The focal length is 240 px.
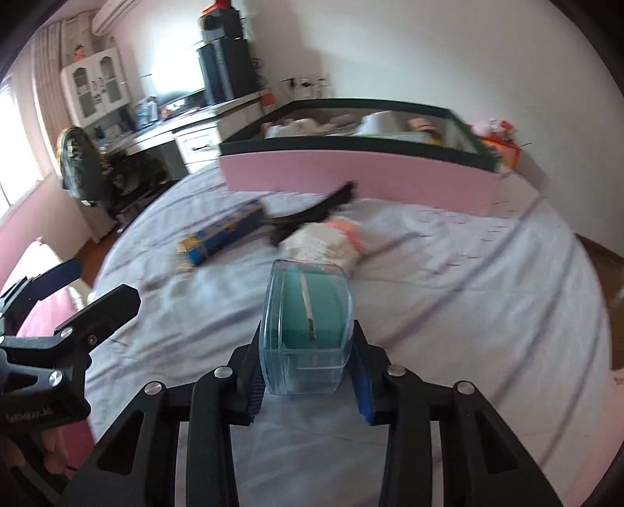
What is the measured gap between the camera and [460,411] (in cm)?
5.2

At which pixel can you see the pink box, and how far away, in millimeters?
[359, 183], 206 millimeters

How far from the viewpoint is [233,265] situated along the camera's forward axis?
172mm

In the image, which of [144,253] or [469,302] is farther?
[144,253]

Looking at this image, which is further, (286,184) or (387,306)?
(286,184)

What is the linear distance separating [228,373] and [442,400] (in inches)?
2.90

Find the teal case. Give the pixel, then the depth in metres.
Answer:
[308,324], 0.085 metres

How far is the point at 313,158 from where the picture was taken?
202 mm

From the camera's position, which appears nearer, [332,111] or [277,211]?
[277,211]

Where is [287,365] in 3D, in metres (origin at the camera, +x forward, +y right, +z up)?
(0.081, -0.007, -0.035)

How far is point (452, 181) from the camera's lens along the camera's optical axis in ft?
0.556

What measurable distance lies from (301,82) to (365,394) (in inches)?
58.94

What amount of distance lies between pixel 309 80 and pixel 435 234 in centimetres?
137.3

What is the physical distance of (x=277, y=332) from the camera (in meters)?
0.083

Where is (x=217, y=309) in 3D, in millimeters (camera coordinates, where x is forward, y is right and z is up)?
(146, -58, -28)

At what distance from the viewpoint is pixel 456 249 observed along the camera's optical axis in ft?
0.509

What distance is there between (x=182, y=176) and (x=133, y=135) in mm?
694

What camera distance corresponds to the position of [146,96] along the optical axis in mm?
1336

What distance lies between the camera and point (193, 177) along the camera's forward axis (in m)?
0.304
